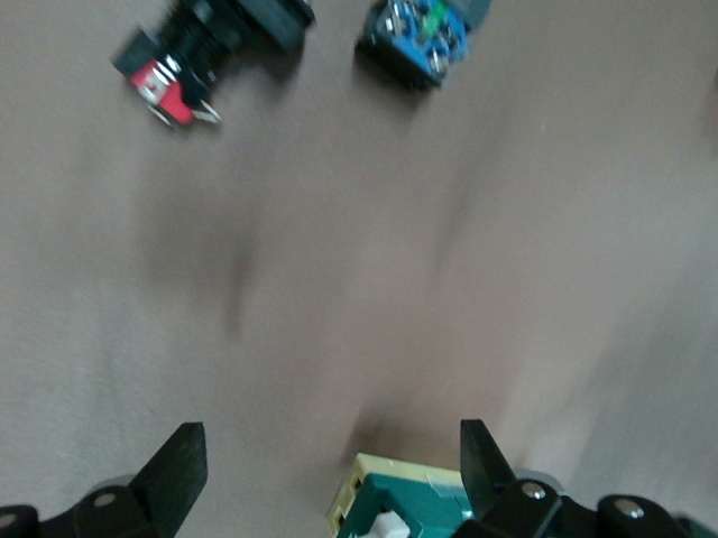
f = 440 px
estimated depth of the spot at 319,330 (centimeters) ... 20.5
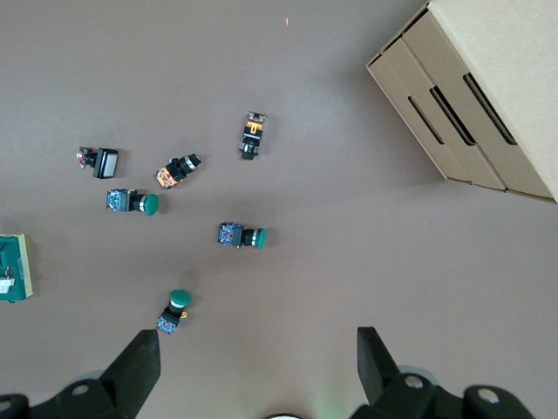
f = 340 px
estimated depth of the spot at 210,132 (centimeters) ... 58.0
